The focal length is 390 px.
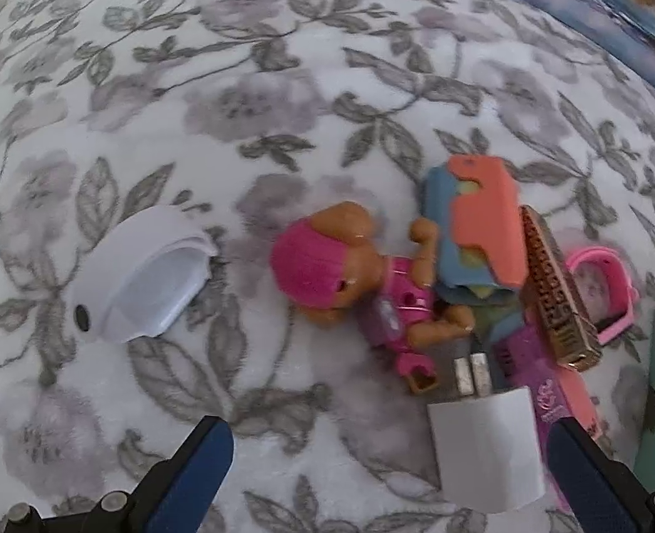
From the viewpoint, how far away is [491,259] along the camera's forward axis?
0.451 ft

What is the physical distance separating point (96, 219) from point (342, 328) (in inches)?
5.26

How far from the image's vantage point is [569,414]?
120 millimetres

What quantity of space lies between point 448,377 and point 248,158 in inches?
5.43

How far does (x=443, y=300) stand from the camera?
14.6 cm

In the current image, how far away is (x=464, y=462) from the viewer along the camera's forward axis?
0.12m

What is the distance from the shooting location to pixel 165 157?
0.18 m

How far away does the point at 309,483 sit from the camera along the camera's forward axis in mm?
136

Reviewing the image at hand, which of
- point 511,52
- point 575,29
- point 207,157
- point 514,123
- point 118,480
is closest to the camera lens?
point 118,480

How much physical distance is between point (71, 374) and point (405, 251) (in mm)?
165

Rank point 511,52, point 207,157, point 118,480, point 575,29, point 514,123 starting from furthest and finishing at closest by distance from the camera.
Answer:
point 575,29
point 511,52
point 514,123
point 207,157
point 118,480

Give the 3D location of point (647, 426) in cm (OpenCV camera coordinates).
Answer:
(17.3, 8.4, 14.2)

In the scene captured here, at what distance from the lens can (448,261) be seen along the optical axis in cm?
14.4

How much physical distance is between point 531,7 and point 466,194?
270 mm

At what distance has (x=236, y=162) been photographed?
18.1 cm

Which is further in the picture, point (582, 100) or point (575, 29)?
point (575, 29)

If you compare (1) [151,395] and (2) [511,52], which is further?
(2) [511,52]

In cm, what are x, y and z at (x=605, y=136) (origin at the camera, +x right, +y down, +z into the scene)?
(19.3, -10.2, 21.3)

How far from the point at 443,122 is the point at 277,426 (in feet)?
0.58

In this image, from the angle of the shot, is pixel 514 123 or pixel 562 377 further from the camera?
pixel 514 123

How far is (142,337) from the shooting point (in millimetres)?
152

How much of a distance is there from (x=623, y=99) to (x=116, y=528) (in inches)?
15.54

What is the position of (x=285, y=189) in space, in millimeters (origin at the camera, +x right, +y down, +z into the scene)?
(-20, -36, 178)
